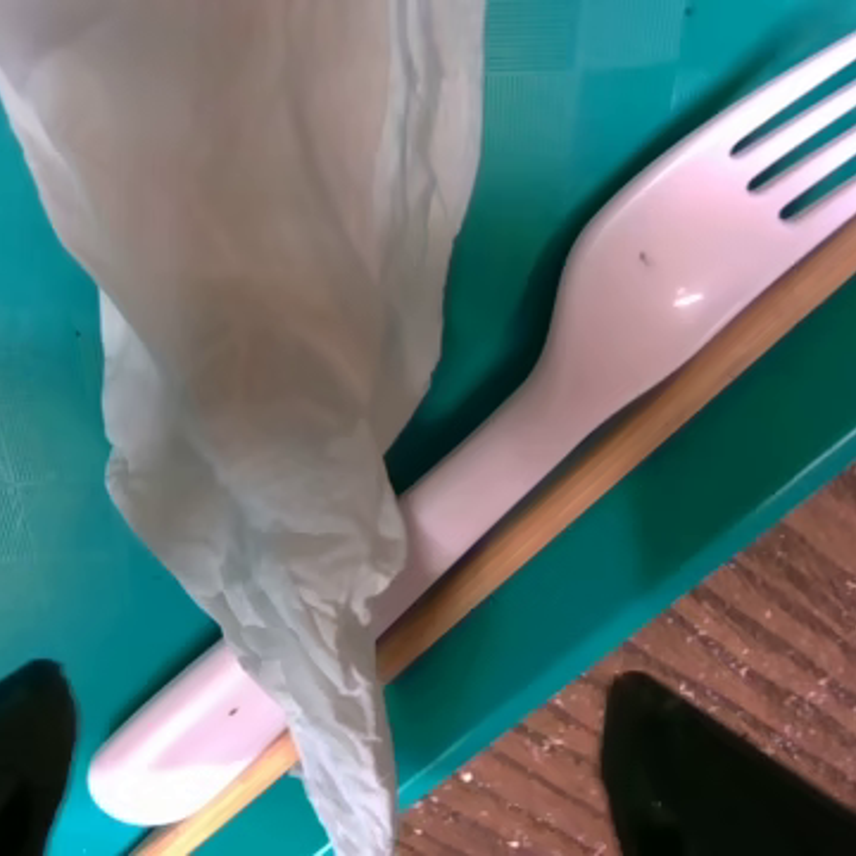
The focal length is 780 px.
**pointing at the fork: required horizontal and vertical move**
4.6 centimeters to the right; 5.1 centimeters up

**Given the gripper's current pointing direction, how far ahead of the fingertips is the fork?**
roughly 2.7 centimeters

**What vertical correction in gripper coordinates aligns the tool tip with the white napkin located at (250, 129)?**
6.5 centimeters up

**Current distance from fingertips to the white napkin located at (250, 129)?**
roughly 6.7 centimeters

